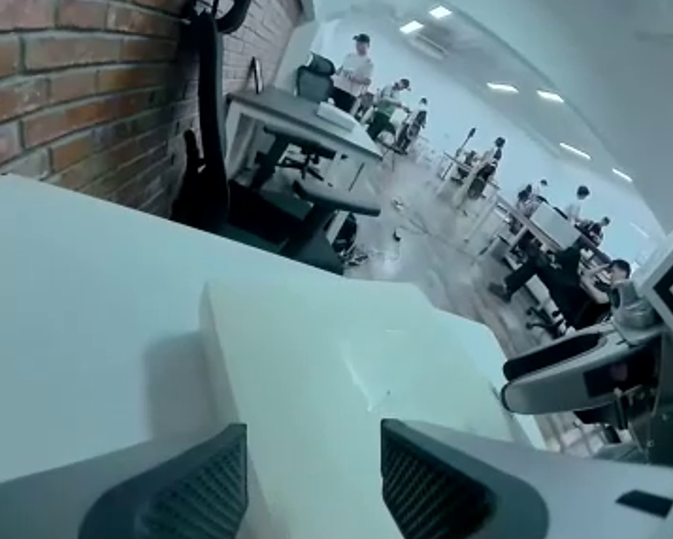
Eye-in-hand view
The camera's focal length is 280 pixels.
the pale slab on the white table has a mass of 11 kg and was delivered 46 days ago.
How much more depth does the spot at column 513, row 174 have than the spot at column 102, row 223 (millimeters)?
3935 mm more distance.
depth check: the spot at column 100, row 443 beyond the spot at column 123, row 264? Reply YES or NO.
NO.
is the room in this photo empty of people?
no, there are several people in the background.
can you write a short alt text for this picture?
a robot gripper points at a pale slab on a white table in a busy office with a brick wall.
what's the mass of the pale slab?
11 kg
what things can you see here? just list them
gripper fingers, pale slab, white table, brick wall, office chairs, desks, people, ceiling lights, part of a robot arm
Does the slab at column 357, row 379 lie beyond 110 mm of the camera? Reply YES or NO.
YES.
